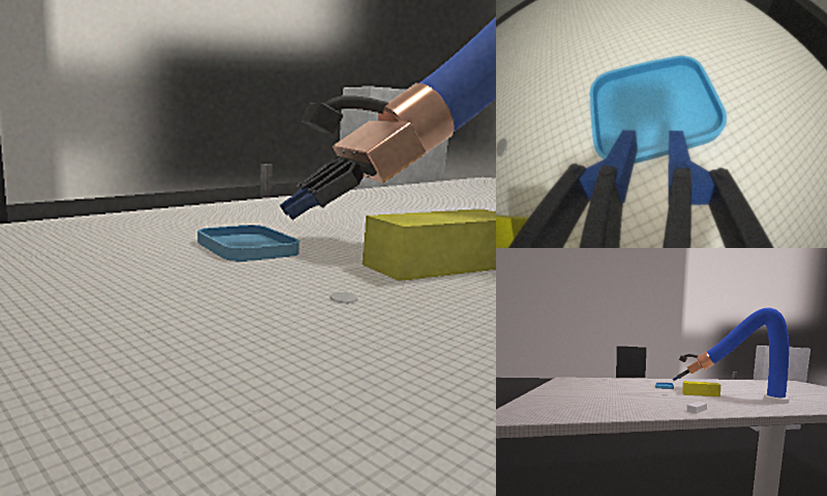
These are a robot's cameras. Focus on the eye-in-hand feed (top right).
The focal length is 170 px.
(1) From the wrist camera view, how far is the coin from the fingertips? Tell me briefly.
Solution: Approximately 18.2cm.
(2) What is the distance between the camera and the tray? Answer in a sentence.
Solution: It's 14.5cm away.
